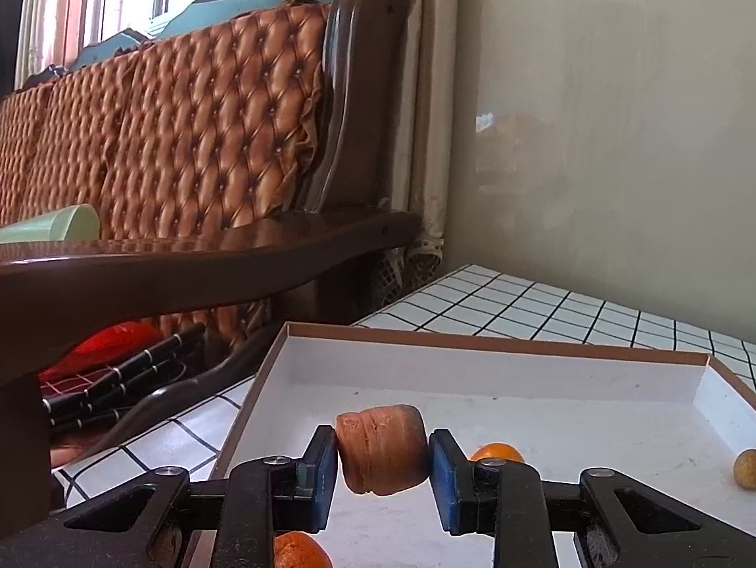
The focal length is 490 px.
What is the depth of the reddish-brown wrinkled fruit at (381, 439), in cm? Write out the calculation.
True size ≈ 2.6 cm
Opposite edges: (375, 407), (392, 494)
Size in pixels = √((392 − 375)² + (494 − 407)²) = 89 px
Depth = focal length × true size / size in pixels = 490 × 2.6 / 89 = 14.3 cm
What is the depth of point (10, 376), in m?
0.232
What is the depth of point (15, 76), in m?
1.308
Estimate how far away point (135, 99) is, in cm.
74.0
